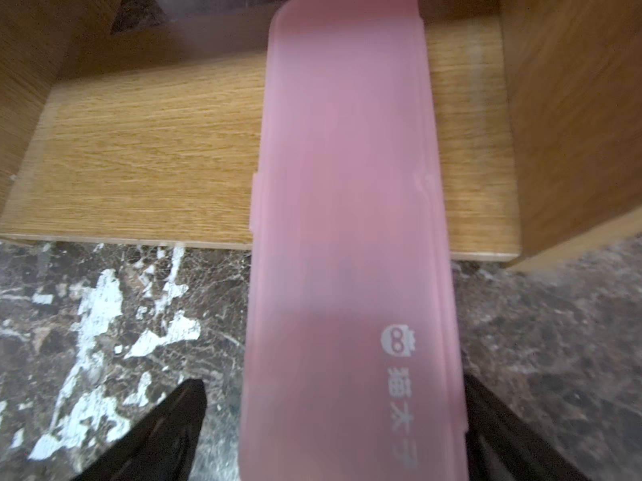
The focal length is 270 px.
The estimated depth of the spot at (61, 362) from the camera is 163 mm.
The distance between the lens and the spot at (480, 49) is 128 mm.
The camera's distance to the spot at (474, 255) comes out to 108 mm.
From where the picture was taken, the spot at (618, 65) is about 65 mm away.
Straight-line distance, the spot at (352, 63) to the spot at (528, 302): 126 mm.
